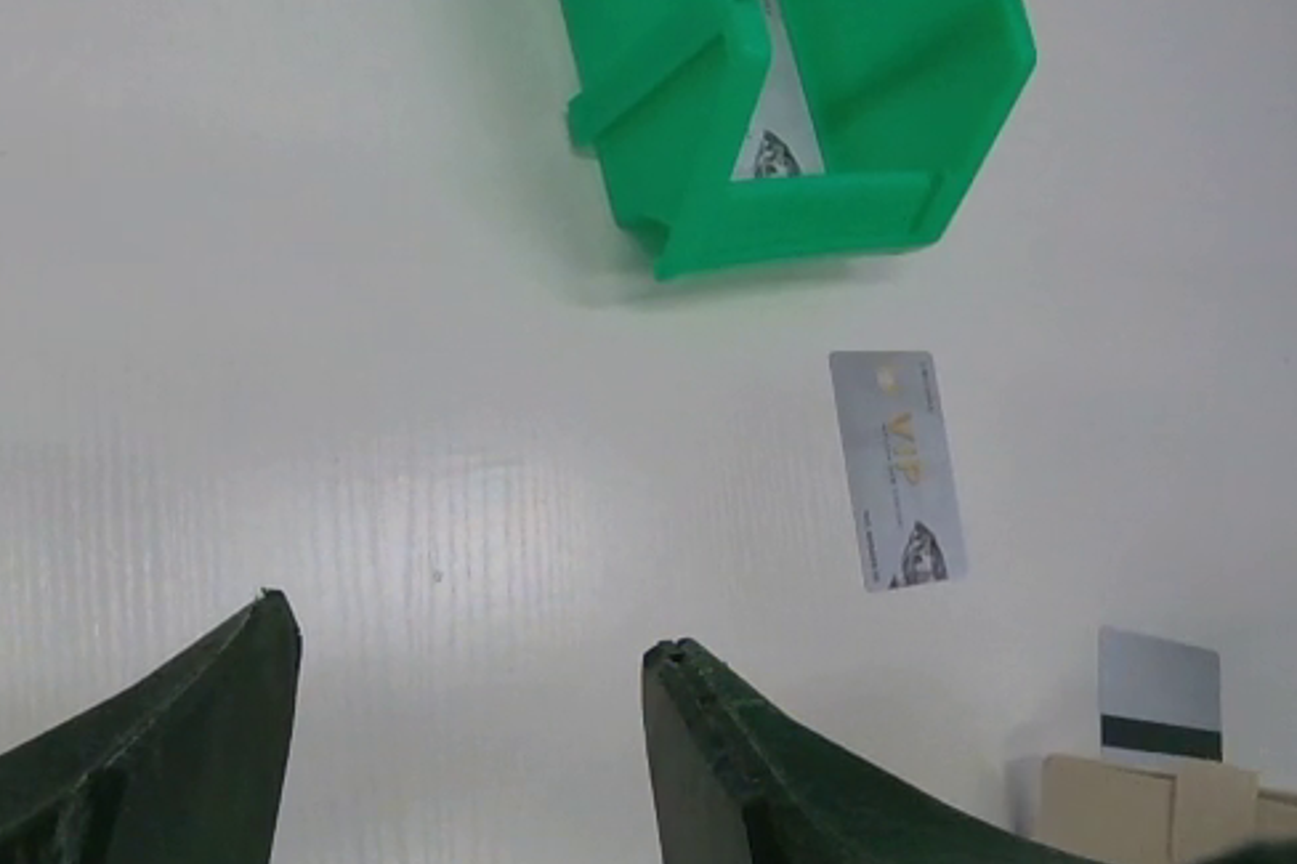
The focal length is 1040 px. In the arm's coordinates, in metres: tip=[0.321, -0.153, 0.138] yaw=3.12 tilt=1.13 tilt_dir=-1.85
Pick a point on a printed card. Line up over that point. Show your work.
Printed card: at (897, 469)
Where the gripper would land: (248, 691)
Offset right in the image ≈ 0.228 m
Offset up in the image ≈ 0.082 m
Image right, in the arm's axes = (cos(yaw), sin(yaw)) = (cos(3.12), sin(3.12)) = (-1.000, 0.022)
Image up, in the arm's axes = (-sin(yaw), cos(yaw)) = (-0.022, -1.000)
Move = offset right × image right + offset up × image up = 0.228 × (-1.000, 0.022) + 0.082 × (-0.022, -1.000) = (-0.230, -0.077) m
Goal = tip + move = (0.321, -0.153) + (-0.230, -0.077) = (0.091, -0.230) m
Distance to move = √((-0.230)² + (-0.077)²) = 0.243 m
Already lined up (within 0.02 m)? 0.243 ≥ 0.02, so no
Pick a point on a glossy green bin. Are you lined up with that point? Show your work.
Glossy green bin: at (904, 41)
Where the gripper would land: (248, 691)
Offset right in the image ≈ 0.191 m
Offset up in the image ≈ 0.211 m
Image right, in the arm's axes = (cos(yaw), sin(yaw)) = (cos(3.12), sin(3.12)) = (-1.000, 0.022)
Image up, in the arm's axes = (-sin(yaw), cos(yaw)) = (-0.022, -1.000)
Move = offset right × image right + offset up × image up = 0.191 × (-1.000, 0.022) + 0.211 × (-0.022, -1.000) = (-0.196, -0.207) m
Goal = tip + move = (0.321, -0.153) + (-0.196, -0.207) = (0.125, -0.360) m
Distance to move = √((-0.196)² + (-0.207)²) = 0.285 m
Lined up (within 0.02 m)? 0.285 ≥ 0.02, so no
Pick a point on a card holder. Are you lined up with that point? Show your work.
Card holder: at (1144, 812)
Where the gripper would land: (248, 691)
Offset right in the image ≈ 0.277 m
Offset up in the image ≈ -0.037 m
Image right, in the arm's axes = (cos(yaw), sin(yaw)) = (cos(3.12), sin(3.12)) = (-1.000, 0.022)
Image up, in the arm's axes = (-sin(yaw), cos(yaw)) = (-0.022, -1.000)
Move = offset right × image right + offset up × image up = 0.277 × (-1.000, 0.022) + (-0.037) × (-0.022, -1.000) = (-0.276, 0.043) m
Goal = tip + move = (0.321, -0.153) + (-0.276, 0.043) = (0.045, -0.110) m
Distance to move = √((-0.276)² + 0.043²) = 0.279 m
Lined up (within 0.02 m)? 0.279 ≥ 0.02, so no
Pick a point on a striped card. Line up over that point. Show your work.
Striped card: at (1157, 692)
Where the gripper would land: (248, 691)
Offset right in the image ≈ 0.379 m
Offset up in the image ≈ 0.004 m
Image right, in the arm's axes = (cos(yaw), sin(yaw)) = (cos(3.12), sin(3.12)) = (-1.000, 0.022)
Image up, in the arm's axes = (-sin(yaw), cos(yaw)) = (-0.022, -1.000)
Move = offset right × image right + offset up × image up = 0.379 × (-1.000, 0.022) + 0.004 × (-0.022, -1.000) = (-0.379, 0.004) m
Goal = tip + move = (0.321, -0.153) + (-0.379, 0.004) = (-0.058, -0.149) m
Distance to move = √((-0.379)² + 0.004²) = 0.379 m
Already lined up (within 0.02 m)? 0.379 ≥ 0.02, so no
